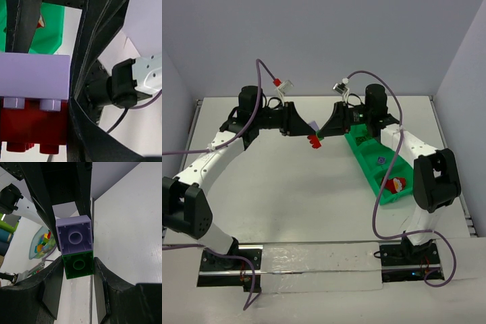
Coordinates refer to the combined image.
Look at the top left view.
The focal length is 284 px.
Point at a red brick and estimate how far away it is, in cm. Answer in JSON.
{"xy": [32, 126], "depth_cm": 12.1}
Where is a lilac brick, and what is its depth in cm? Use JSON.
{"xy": [32, 75], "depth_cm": 11.7}
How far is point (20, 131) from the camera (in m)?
0.121
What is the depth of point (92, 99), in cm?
63.6
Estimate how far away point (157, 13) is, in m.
0.777
